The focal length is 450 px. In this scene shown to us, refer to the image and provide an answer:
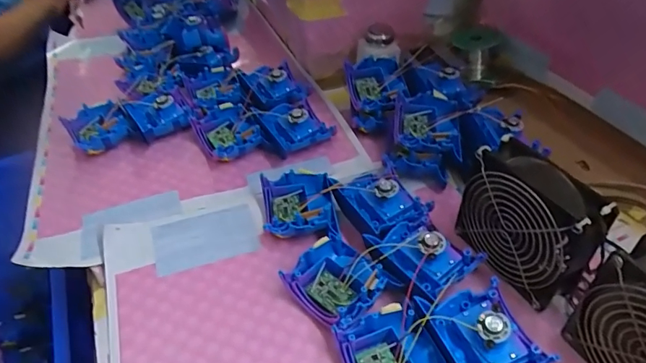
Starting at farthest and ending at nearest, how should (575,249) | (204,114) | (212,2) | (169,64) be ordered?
1. (212,2)
2. (169,64)
3. (204,114)
4. (575,249)

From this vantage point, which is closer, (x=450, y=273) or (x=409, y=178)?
(x=450, y=273)

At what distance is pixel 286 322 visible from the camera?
413 millimetres

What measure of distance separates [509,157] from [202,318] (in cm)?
32.5

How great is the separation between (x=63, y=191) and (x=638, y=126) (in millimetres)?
697

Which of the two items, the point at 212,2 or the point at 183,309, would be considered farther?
the point at 212,2

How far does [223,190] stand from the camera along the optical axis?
0.541m

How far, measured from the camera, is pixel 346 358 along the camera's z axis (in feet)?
1.223

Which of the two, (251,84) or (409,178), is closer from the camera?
(409,178)

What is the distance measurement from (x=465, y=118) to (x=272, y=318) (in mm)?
319

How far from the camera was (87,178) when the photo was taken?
22.14 inches

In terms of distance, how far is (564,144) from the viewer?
0.580 meters

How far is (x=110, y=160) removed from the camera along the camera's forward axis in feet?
1.883

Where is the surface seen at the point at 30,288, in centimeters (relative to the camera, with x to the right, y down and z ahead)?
(-53.8, 19.8, 82.6)

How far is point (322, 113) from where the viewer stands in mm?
631

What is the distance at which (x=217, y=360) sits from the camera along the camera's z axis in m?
0.387

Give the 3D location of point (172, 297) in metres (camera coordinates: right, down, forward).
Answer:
(-0.146, 0.113, 0.436)

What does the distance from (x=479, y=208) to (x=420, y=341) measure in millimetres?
141

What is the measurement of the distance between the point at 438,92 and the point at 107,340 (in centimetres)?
45.1

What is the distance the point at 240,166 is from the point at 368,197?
0.177 meters

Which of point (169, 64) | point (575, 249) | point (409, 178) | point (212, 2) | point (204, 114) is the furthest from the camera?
point (212, 2)

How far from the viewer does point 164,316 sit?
0.420 metres

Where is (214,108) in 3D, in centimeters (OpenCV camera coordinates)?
(-14.2, -9.5, 59.0)
